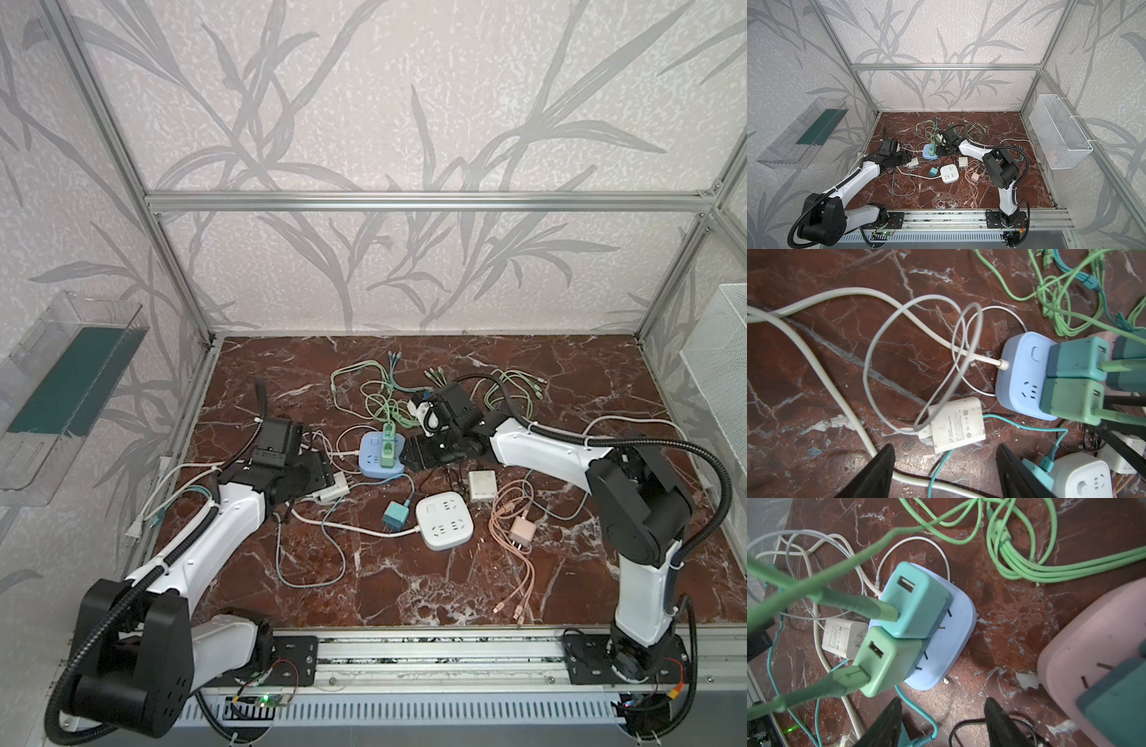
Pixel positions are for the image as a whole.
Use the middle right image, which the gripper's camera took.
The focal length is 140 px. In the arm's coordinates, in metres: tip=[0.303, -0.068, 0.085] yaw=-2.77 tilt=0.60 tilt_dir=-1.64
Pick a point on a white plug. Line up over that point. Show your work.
White plug: pixel (957, 425)
Where the gripper would land: (929, 429)
Offset right in the picture ~ 0.030 m
Offset up in the picture ~ 0.002 m
Picture right, in the arm's axes = (cos(yaw), sin(yaw)) = (cos(-2.77), sin(-2.77)) = (-0.932, -0.363)
Picture up, in the arm's axes = (-sin(yaw), cos(yaw)) = (0.363, -0.932)
Move = offset right * picture right + offset up * picture up = 0.030 * (-0.932, -0.363) + 0.002 * (0.363, -0.932) = (-0.027, -0.013) m
Target = tip + move = (0.303, -0.068) + (-0.027, -0.013) = (0.276, -0.081) m
Length of the move = sqrt((-0.027)**2 + (-0.013)**2) = 0.030 m
Lined up already (within 0.02 m)? 0.030 >= 0.02, so no
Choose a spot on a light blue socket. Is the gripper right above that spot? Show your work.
Light blue socket: pixel (1021, 378)
Where the gripper would land: (929, 429)
Offset right in the picture ~ 0.109 m
Offset up in the picture ~ 0.050 m
Picture right, in the arm's axes = (cos(yaw), sin(yaw)) = (cos(-2.77), sin(-2.77)) = (-0.932, -0.363)
Picture up, in the arm's axes = (-sin(yaw), cos(yaw)) = (0.363, -0.932)
Move = offset right * picture right + offset up * picture up = 0.109 * (-0.932, -0.363) + 0.050 * (0.363, -0.932) = (-0.083, -0.086) m
Target = tip + move = (0.303, -0.068) + (-0.083, -0.086) = (0.220, -0.154) m
Length of the move = sqrt((-0.083)**2 + (-0.086)**2) = 0.120 m
Lined up (within 0.02 m)? 0.120 >= 0.02, so no
